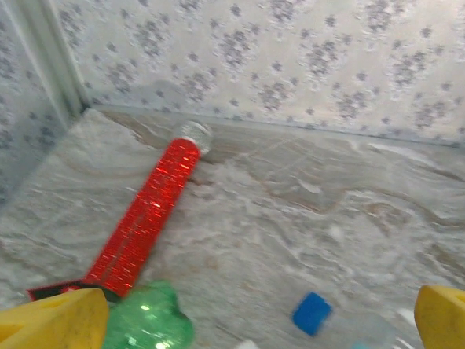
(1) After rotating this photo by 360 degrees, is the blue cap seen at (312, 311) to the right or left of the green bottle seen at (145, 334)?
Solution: right
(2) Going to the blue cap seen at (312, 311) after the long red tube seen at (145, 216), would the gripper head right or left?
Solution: right
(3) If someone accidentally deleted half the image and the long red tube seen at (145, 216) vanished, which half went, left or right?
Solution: left
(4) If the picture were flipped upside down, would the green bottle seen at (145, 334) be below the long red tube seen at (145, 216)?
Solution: no
